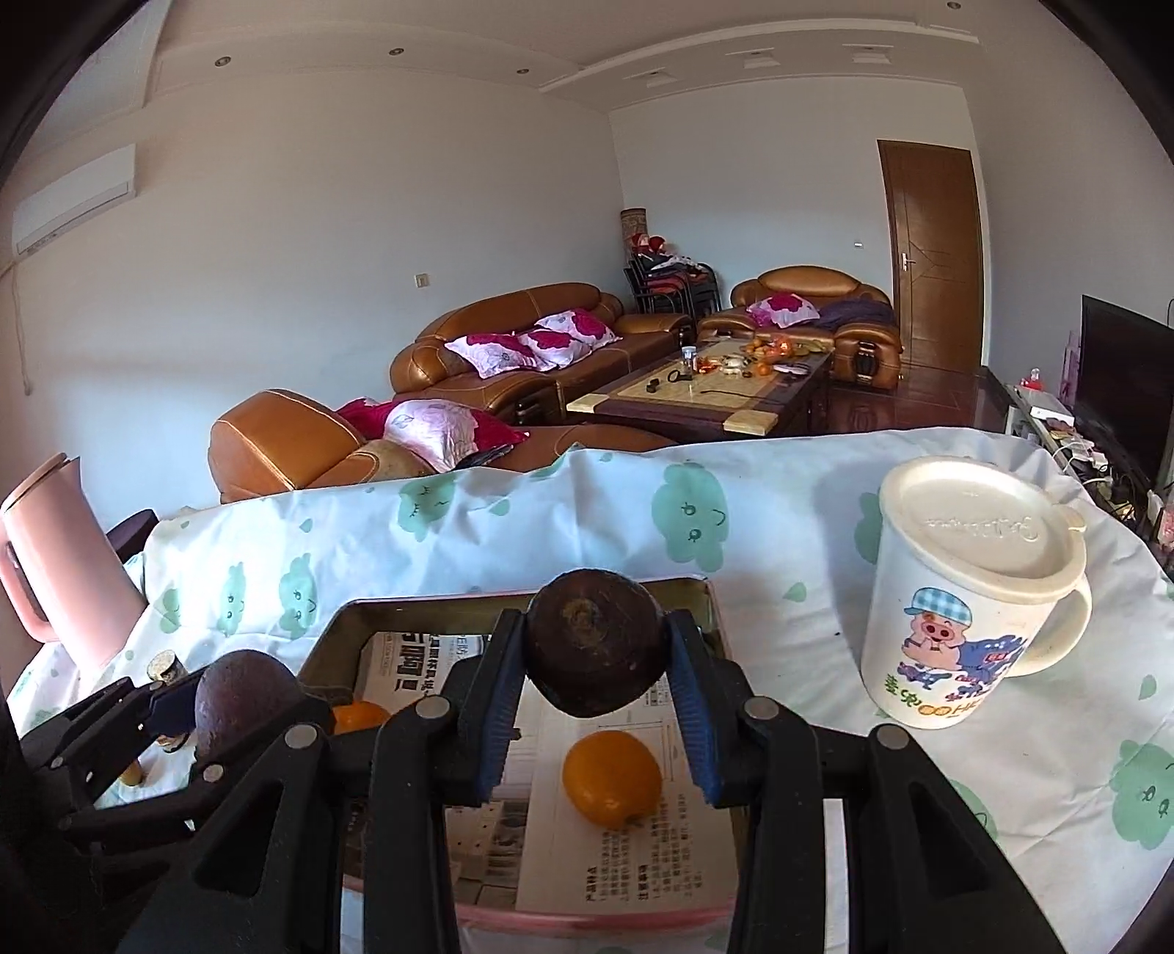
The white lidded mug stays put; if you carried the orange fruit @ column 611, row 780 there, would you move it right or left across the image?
right
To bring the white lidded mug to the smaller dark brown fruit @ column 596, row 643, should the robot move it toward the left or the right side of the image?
left
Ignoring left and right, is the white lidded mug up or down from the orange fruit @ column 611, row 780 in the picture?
up
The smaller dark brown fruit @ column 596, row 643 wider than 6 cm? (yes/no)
no
